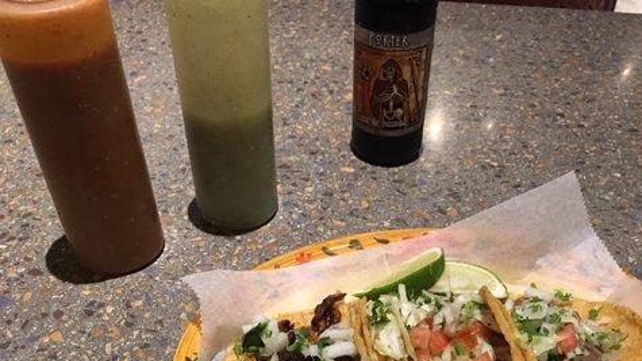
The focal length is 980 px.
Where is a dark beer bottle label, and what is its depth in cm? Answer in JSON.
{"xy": [391, 80], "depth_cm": 59.6}
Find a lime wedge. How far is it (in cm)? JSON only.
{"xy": [411, 275], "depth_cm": 53.6}
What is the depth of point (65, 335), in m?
0.528
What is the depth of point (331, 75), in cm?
77.0
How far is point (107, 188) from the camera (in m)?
0.526
